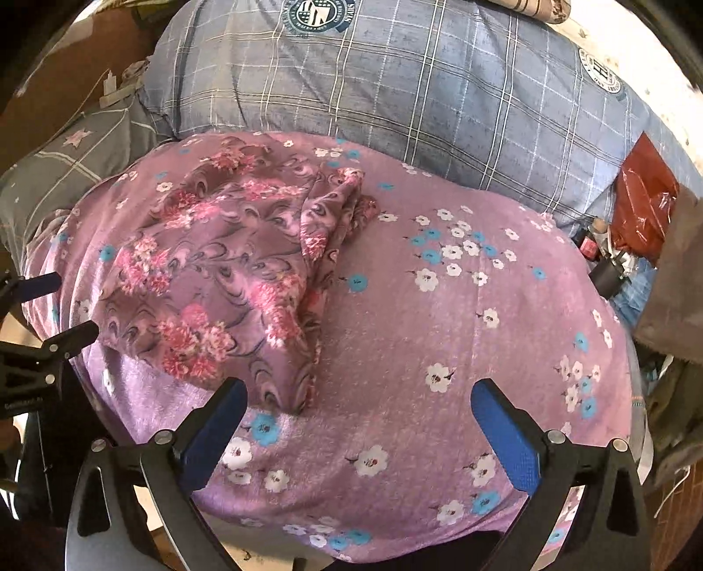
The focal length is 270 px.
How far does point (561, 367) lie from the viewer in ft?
0.667

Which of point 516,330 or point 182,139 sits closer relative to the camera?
point 516,330

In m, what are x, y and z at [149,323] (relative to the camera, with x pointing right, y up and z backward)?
(-0.146, -0.018, -0.152)

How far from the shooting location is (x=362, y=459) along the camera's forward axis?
0.496 feet

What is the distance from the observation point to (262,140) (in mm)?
416

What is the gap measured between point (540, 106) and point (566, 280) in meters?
0.361

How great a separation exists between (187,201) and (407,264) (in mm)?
246

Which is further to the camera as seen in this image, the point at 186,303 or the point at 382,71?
the point at 382,71

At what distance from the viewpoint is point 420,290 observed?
0.237 meters

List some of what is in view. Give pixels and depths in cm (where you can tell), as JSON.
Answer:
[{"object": "garment", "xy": [220, 272], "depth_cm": 18.1}, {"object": "blanket", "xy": [462, 334], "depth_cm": 21.6}, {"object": "red bag", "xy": [642, 202]}, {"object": "blue checked pillow", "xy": [396, 88], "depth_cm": 37.8}]

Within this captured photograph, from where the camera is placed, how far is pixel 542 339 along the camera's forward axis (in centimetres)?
22.0

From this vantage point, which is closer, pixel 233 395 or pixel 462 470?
pixel 233 395

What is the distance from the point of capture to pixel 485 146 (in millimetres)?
399

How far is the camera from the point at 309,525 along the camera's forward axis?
0.403 ft

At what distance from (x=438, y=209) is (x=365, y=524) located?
1.132 feet

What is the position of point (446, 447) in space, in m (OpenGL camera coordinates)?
(0.064, -0.105, -0.163)

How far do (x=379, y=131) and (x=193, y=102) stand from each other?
0.452 meters

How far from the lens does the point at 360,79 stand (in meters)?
0.378
